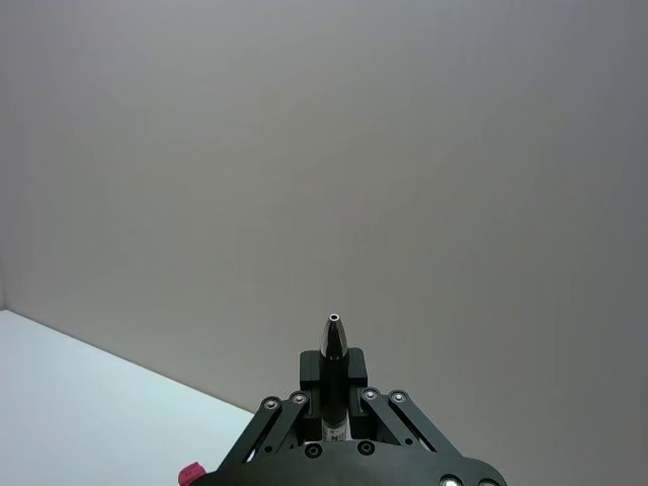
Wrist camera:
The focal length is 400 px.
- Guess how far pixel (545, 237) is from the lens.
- Approximately 32.6 centimetres.
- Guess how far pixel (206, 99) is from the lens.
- Approximately 44.6 centimetres.
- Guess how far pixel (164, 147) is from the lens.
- Approximately 48.5 centimetres.
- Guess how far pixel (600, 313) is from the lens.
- Approximately 31.7 centimetres.
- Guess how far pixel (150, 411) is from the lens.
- Approximately 48.3 centimetres.
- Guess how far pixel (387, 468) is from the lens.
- Approximately 9.0 centimetres.
